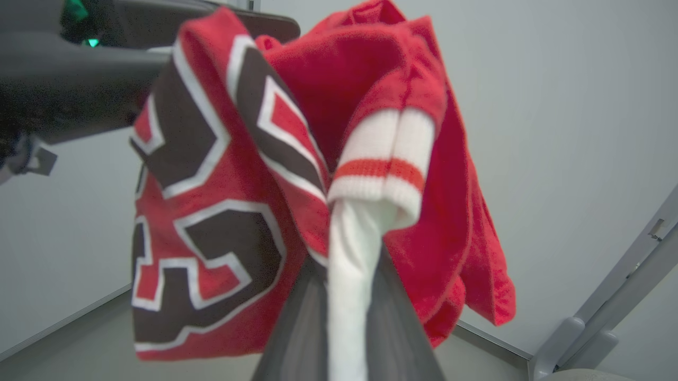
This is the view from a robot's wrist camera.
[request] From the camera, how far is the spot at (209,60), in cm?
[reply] 6.4 centimetres.
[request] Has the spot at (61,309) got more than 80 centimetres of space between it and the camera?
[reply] No.
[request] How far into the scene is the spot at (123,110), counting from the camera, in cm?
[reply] 7.9 centimetres.
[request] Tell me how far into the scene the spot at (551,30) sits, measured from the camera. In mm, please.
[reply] 424 millimetres.
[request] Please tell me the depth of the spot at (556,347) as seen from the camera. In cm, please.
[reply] 57.5 centimetres.
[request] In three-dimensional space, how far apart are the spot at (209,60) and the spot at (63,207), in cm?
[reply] 60.4 centimetres.
